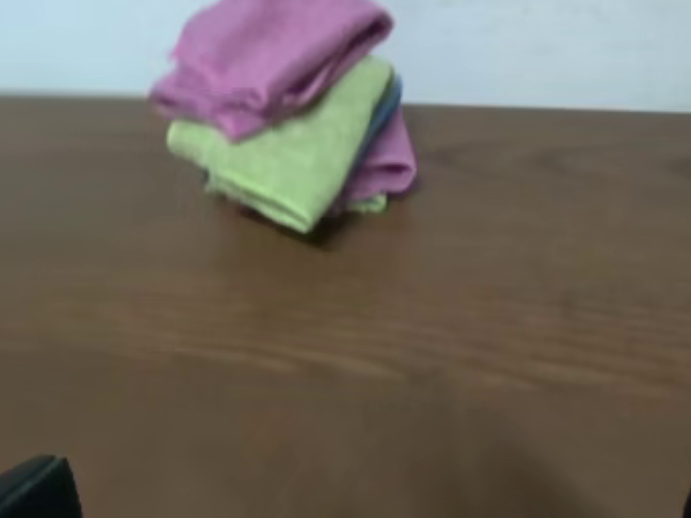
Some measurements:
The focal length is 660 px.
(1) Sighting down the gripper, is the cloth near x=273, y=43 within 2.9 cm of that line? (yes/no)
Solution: No.
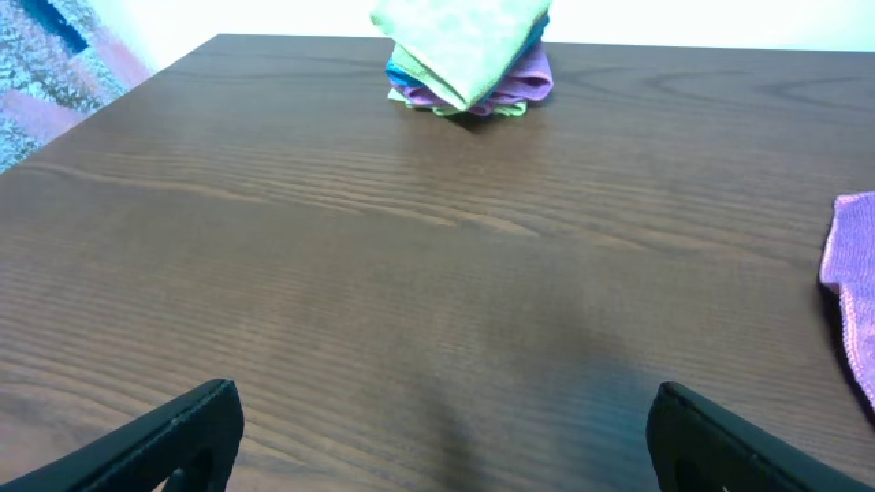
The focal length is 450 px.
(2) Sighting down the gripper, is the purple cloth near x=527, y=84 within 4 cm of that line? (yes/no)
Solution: No.
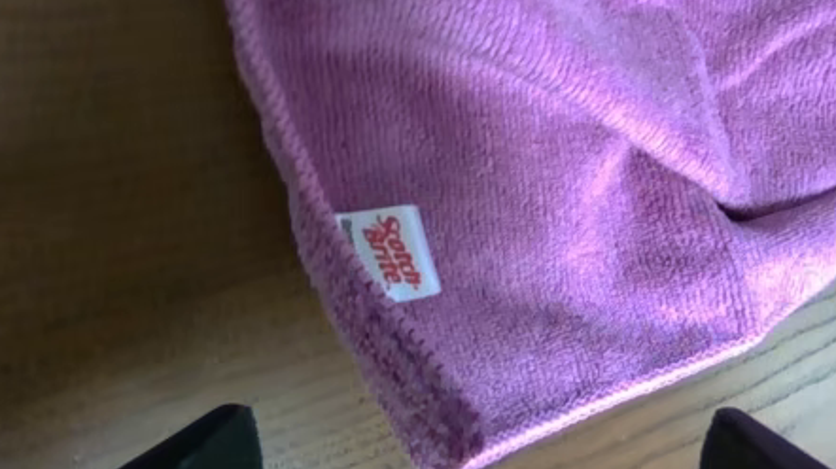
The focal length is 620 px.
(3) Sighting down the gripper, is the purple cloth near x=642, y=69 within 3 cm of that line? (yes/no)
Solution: No.
